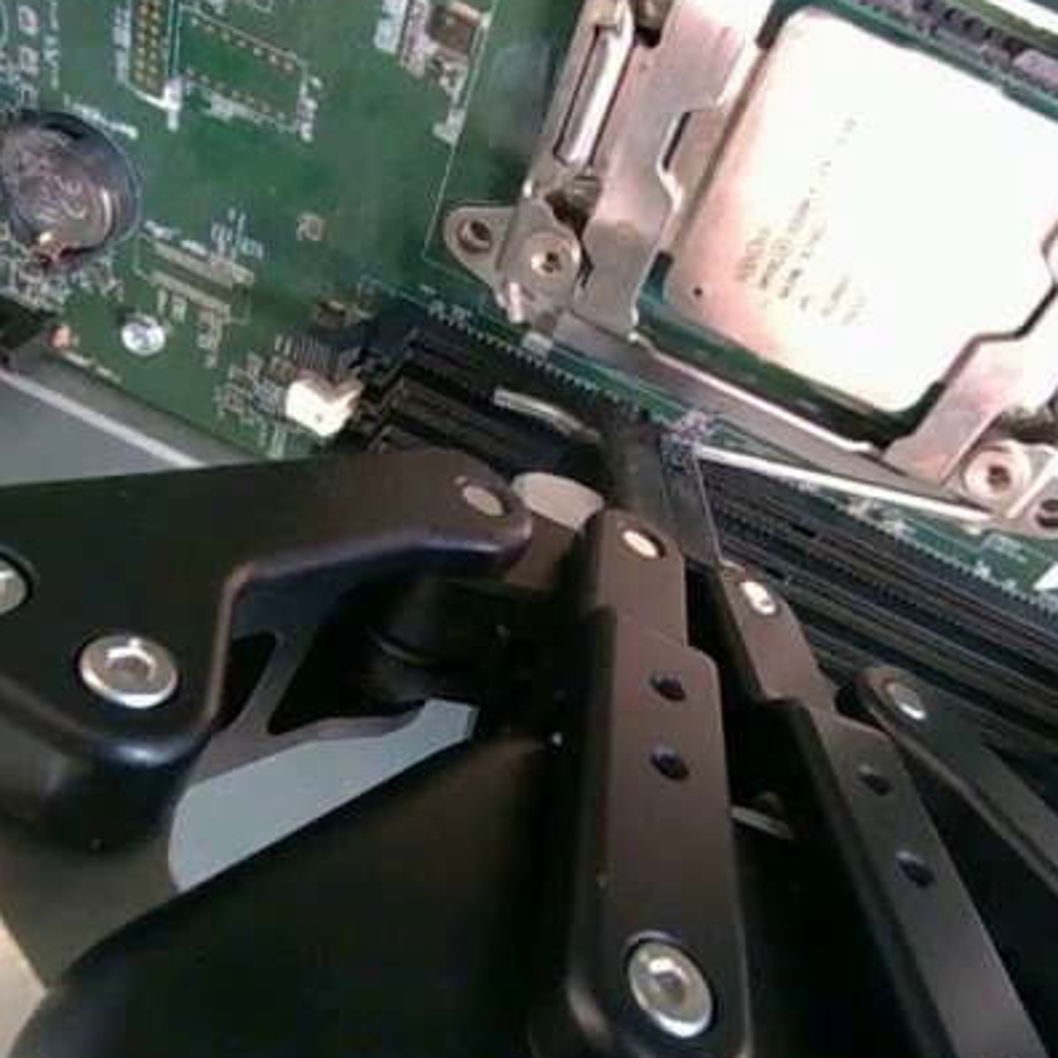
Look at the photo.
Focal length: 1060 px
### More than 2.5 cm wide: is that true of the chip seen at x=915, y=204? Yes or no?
yes

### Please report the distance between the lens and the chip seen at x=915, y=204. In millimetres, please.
I'd say 127 mm.

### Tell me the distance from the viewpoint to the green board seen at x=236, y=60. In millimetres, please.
Approximately 151 mm.

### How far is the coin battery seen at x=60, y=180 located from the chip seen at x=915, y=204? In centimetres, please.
Close to 12.9 cm.

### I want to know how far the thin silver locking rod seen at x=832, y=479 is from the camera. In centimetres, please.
The depth is 15.8 cm.

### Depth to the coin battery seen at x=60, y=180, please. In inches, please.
6.5 in from the camera.

